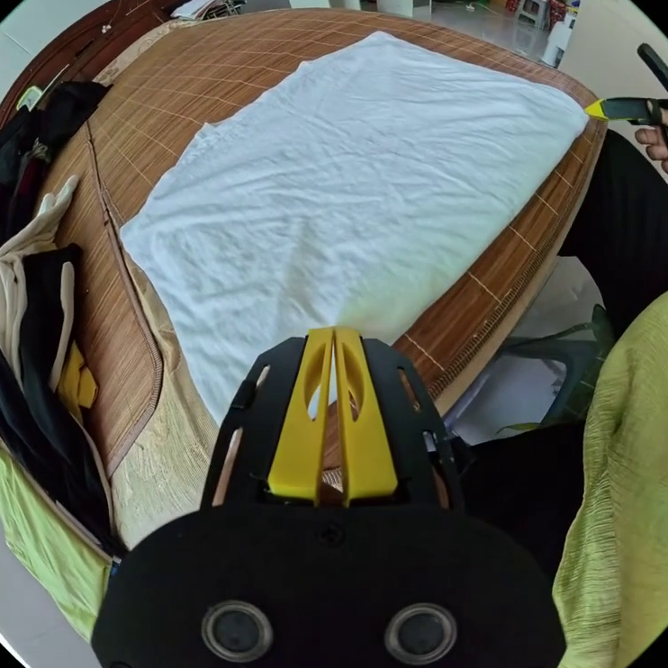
- d(the surface at (395, 116), the surface at (257, 453)): 31cm
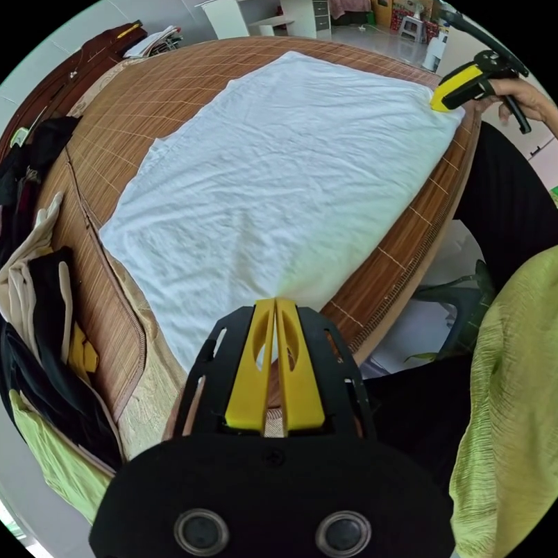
- d(the surface at (359, 157), the surface at (114, 311)): 38cm
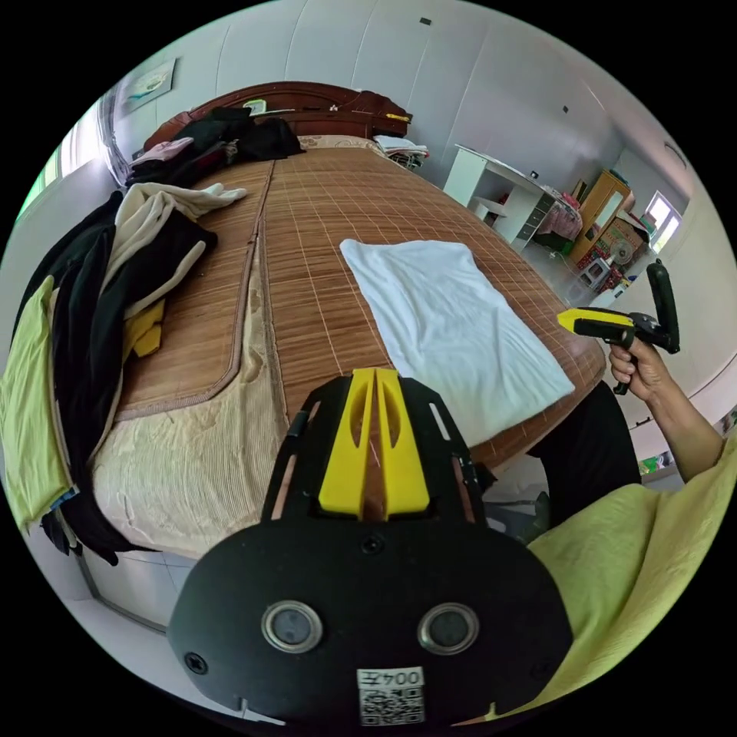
- d(the surface at (337, 216), the surface at (405, 247)): 20cm
